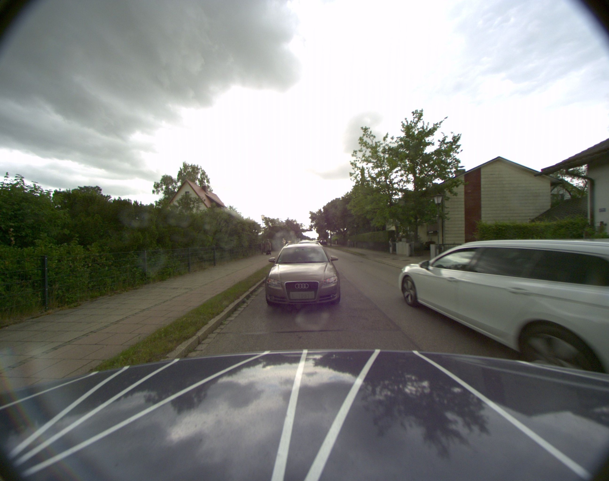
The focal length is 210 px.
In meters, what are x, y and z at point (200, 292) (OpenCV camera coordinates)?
(-3.19, 1.51, 6.46)

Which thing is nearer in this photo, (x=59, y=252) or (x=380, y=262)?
(x=59, y=252)

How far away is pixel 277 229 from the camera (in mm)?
30865

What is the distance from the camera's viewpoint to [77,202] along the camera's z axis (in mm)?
7079

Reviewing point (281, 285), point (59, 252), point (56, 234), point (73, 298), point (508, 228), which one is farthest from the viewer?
point (508, 228)

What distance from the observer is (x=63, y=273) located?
5.09 metres

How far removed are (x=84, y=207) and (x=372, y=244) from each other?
26.3 m

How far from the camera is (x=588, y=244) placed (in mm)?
6095

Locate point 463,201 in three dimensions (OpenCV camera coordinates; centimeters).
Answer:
(1458, -380, 1974)

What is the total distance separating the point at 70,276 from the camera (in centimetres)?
499

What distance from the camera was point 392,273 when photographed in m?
10.2

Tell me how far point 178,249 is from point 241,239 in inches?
289

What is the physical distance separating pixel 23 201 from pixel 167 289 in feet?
12.3

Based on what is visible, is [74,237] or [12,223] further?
[74,237]

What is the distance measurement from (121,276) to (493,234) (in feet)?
57.8

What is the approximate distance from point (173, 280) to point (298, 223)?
56.0m

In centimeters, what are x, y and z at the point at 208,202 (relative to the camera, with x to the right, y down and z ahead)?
(-1341, -560, 2952)

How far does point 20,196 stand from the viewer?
501cm

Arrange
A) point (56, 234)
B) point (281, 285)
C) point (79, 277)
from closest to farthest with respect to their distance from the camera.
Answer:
point (281, 285), point (79, 277), point (56, 234)

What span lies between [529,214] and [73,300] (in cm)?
2977

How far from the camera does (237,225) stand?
15734 millimetres

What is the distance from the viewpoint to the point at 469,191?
19680 mm

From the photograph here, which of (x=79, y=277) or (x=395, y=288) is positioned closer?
(x=79, y=277)
